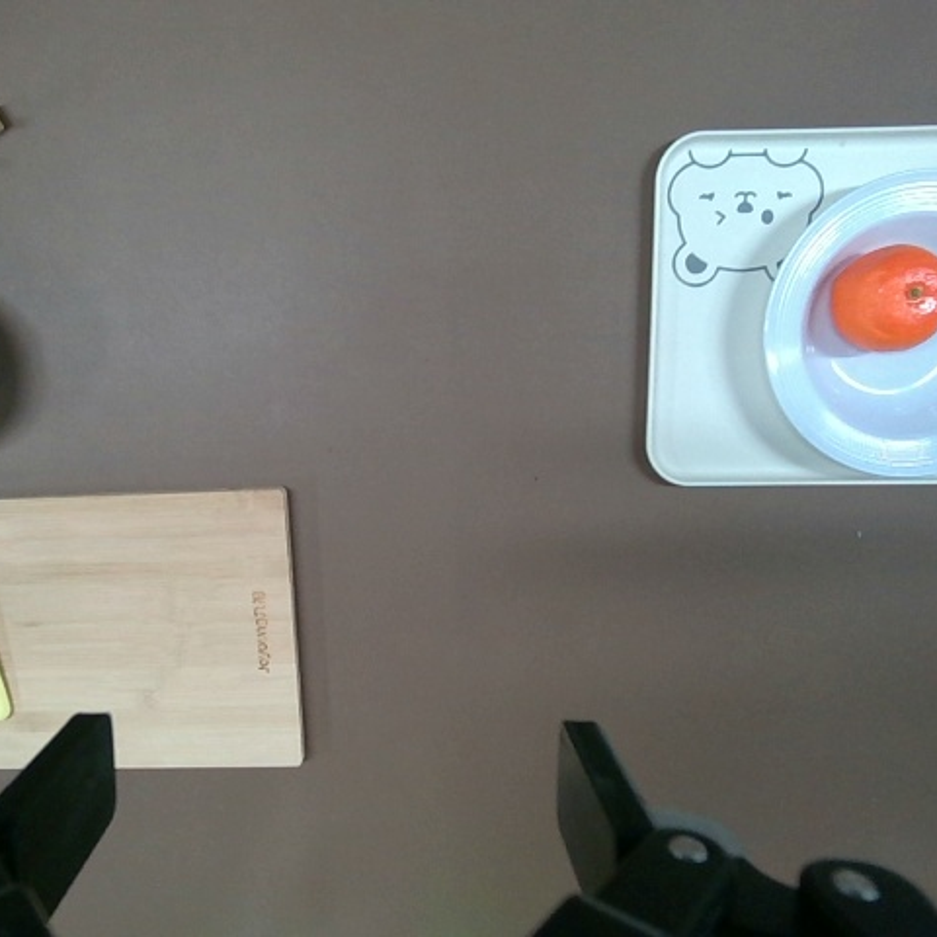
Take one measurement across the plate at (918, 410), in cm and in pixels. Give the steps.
Actual size ≈ 22.2 cm
Edges: (883, 178), (883, 475)
Size in the image = 475 - 178 = 297 px
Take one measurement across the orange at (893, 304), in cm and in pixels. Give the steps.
Actual size ≈ 7.3 cm
Edges: (893, 246), (893, 350)
Size in the image = 350 - 246 = 104 px
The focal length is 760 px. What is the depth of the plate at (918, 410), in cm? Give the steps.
Depth = focal length · actual size / size in the image = 760 · 22.2 / 297 = 56.8 cm
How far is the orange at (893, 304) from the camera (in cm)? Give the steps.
Depth = focal length · actual size / size in the image = 760 · 7.3 / 104 = 53.3 cm
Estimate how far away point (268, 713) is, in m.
0.64
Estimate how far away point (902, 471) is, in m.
0.59
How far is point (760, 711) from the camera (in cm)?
62.7
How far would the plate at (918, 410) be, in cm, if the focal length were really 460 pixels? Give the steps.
Depth = focal length · actual size / size in the image = 460 · 22.2 / 297 = 34.4 cm
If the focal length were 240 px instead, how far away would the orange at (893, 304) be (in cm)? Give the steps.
Depth = focal length · actual size / size in the image = 240 · 7.3 / 104 = 16.8 cm
